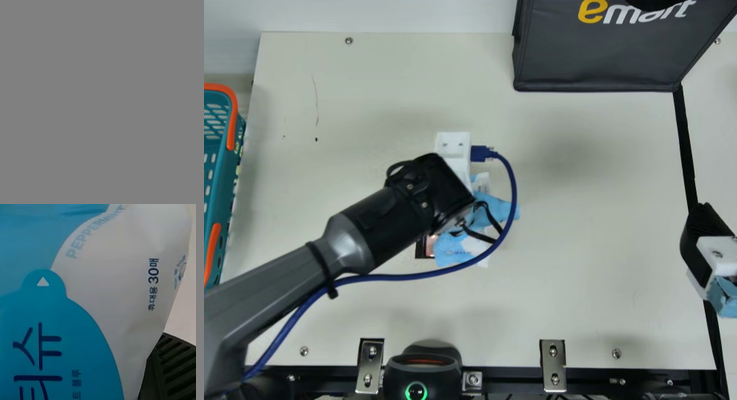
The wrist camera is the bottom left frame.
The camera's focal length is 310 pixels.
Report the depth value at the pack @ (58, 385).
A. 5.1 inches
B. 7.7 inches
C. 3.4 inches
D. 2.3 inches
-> C
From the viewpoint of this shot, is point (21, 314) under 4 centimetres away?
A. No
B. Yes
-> A
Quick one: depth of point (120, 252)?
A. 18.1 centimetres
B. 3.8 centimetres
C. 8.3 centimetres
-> C
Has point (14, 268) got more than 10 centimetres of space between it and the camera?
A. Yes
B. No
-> B
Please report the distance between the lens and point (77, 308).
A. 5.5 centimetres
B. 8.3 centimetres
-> B
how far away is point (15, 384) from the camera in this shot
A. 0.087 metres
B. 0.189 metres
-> A
